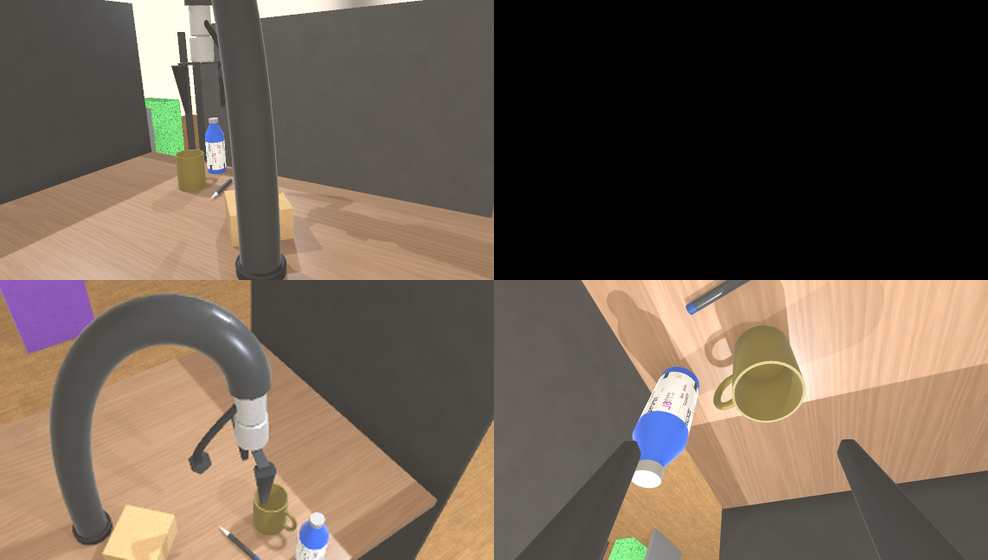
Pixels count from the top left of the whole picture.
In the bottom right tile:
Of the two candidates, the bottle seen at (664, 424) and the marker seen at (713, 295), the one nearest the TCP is the bottle.
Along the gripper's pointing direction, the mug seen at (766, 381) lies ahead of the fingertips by 22cm.
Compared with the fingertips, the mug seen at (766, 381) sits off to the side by 4cm to the right.
